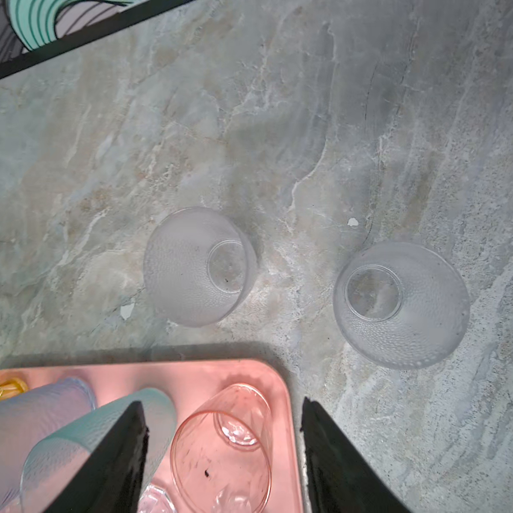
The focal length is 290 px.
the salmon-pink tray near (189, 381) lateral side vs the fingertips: left
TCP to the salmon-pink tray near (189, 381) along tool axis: 14.7 centimetres
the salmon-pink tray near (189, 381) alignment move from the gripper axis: left by 3.1 centimetres, down by 15.4 centimetres
